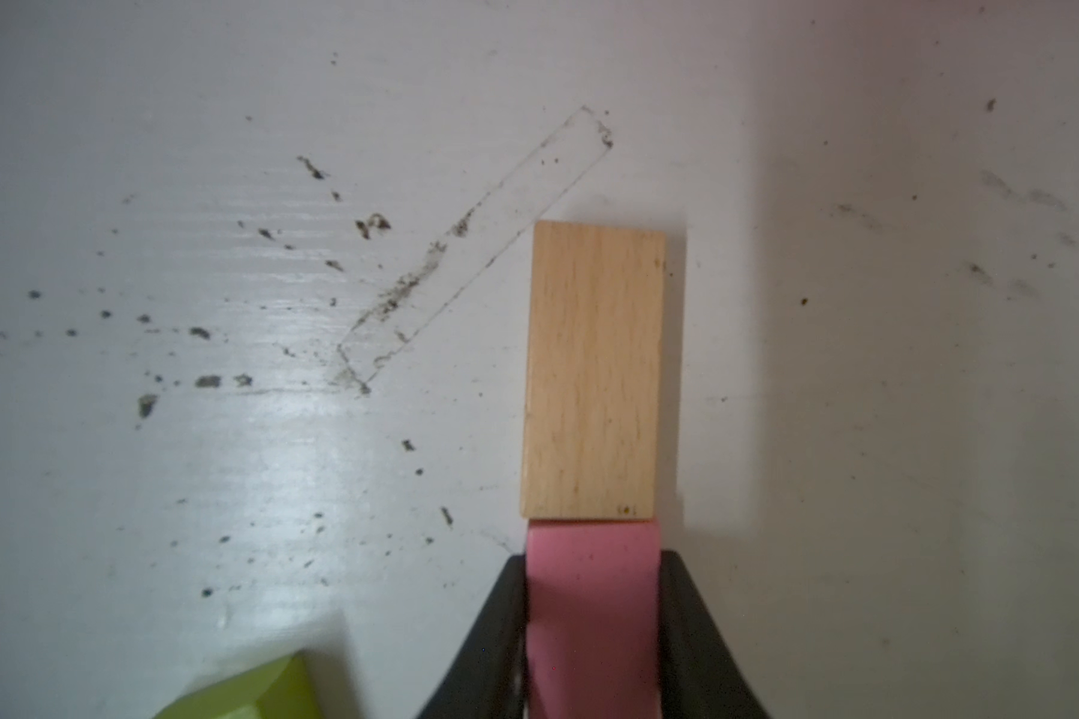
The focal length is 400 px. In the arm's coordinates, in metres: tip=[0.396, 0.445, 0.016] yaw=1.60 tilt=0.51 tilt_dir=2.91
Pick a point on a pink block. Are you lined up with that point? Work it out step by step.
Pink block: pixel (592, 628)
Spot straight below the gripper: (583, 583)
Gap right in the picture ≈ 0.000 m
Gap up in the picture ≈ -0.002 m
Picture right, in the arm's axes = (cos(yaw), sin(yaw)) = (cos(1.60), sin(1.60)) = (-0.029, 1.000)
Picture up, in the arm's axes = (-sin(yaw), cos(yaw)) = (-1.000, -0.029)
Move = gap right × picture right + gap up × picture up = 0.000 × (-0.029, 1.000) + (-0.002) × (-1.000, -0.029) = (0.002, 0.000) m
Goal = tip + move = (0.396, 0.445) + (0.002, 0.000) = (0.398, 0.445) m
Length of the move = √(0.002² + 0.000²) = 0.002 m
Lined up (within 0.02 m)? 0.002 < 0.02, so yes
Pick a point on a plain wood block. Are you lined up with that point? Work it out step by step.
Plain wood block: pixel (595, 370)
Spot straight below the gripper: (583, 583)
Gap right in the picture ≈ 0.000 m
Gap up in the picture ≈ 0.047 m
Picture right, in the arm's axes = (cos(yaw), sin(yaw)) = (cos(1.60), sin(1.60)) = (-0.029, 1.000)
Picture up, in the arm's axes = (-sin(yaw), cos(yaw)) = (-1.000, -0.029)
Move = gap right × picture right + gap up × picture up = 0.000 × (-0.029, 1.000) + 0.047 × (-1.000, -0.029) = (-0.047, -0.001) m
Goal = tip + move = (0.396, 0.445) + (-0.047, -0.001) = (0.349, 0.444) m
Length of the move = √((-0.047)² + (-0.001)²) = 0.047 m
Lined up (within 0.02 m)? 0.047 ≥ 0.02, so no
